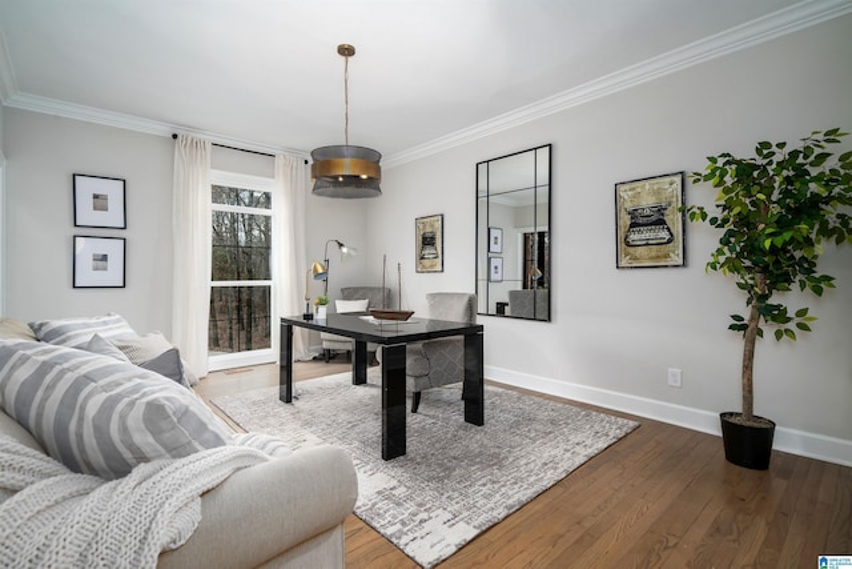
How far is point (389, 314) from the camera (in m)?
3.087
